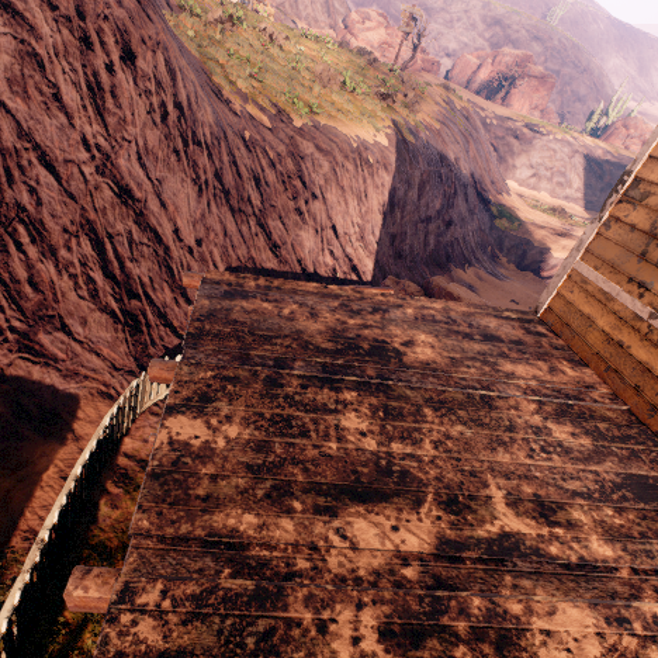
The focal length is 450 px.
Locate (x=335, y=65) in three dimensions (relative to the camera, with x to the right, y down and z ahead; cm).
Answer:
(13, -1174, 2175)

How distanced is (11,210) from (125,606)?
8.39 meters

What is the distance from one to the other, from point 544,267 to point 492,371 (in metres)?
24.0

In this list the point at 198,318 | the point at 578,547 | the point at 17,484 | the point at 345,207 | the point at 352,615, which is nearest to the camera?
the point at 352,615

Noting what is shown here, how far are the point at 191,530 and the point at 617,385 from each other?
4546mm

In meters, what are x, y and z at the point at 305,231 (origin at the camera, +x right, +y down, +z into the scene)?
(-0.77, -2.88, 13.98)

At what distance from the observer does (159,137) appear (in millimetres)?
10002

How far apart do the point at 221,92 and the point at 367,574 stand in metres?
13.5

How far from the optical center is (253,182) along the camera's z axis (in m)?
12.4

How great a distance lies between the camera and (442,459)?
3.47 meters

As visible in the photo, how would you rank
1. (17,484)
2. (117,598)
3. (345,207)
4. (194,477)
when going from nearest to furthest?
(117,598)
(194,477)
(17,484)
(345,207)

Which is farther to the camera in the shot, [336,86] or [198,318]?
[336,86]

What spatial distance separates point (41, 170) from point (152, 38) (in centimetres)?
388

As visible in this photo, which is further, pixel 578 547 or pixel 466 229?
pixel 466 229

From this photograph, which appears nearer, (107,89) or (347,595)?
(347,595)

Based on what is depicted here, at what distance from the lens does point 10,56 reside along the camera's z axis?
8120mm

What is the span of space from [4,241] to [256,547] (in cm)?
813

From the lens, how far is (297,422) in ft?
11.4

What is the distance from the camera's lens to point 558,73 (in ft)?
237

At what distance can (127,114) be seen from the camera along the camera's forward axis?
947 centimetres

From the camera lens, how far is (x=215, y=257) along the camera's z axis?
1116cm

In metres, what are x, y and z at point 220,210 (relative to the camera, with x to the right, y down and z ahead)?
(-2.77, -2.91, 11.36)

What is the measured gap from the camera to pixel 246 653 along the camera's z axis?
1974 mm
